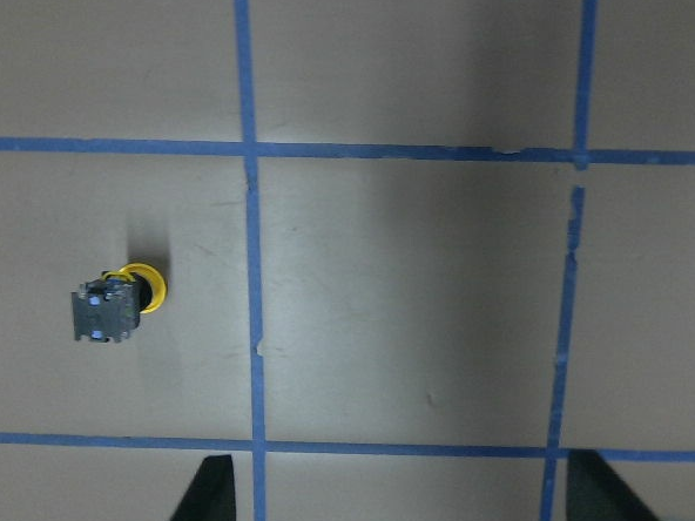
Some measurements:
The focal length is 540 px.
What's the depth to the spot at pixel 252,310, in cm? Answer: The z-distance from the camera to the spot at pixel 252,310 is 42.3 cm.
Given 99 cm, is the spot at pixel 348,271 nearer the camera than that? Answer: yes
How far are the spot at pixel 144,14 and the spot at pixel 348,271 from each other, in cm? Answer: From the spot at pixel 144,14 to the spot at pixel 348,271 it is 22.9 cm.
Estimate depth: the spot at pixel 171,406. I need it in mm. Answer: Along the camera's viewing axis, the spot at pixel 171,406 is 441 mm out.
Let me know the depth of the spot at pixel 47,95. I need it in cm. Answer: The spot at pixel 47,95 appears at a camera distance of 39.0 cm.
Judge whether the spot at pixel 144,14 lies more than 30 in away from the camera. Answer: no
